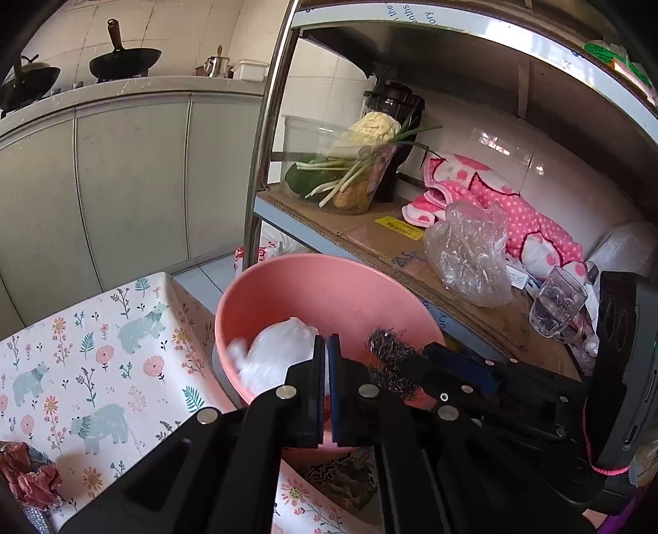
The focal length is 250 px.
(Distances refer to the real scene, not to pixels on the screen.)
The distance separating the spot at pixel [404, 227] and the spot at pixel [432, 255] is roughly 17 centimetres.
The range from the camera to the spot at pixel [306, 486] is 14 centimetres.
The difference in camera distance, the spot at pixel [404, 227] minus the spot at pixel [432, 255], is 16 centimetres.
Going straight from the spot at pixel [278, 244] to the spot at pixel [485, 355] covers 68 centimetres.
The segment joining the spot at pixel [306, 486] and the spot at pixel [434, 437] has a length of 13 centimetres.
